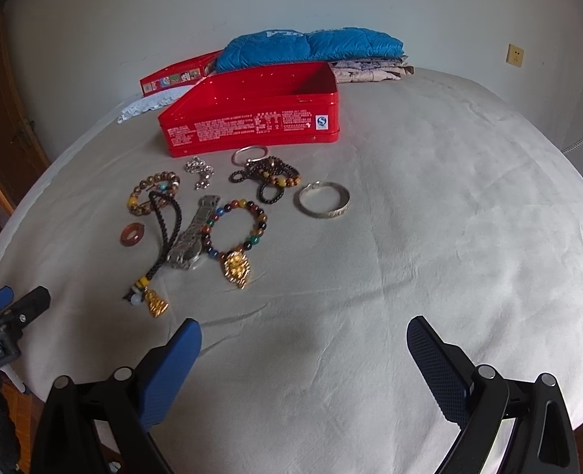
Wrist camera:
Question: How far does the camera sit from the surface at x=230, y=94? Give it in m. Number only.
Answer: 0.476

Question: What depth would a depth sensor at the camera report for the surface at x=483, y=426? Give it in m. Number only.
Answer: 0.036

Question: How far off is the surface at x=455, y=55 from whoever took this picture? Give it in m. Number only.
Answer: 0.617

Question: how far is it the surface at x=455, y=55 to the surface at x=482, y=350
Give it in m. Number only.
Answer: 1.010

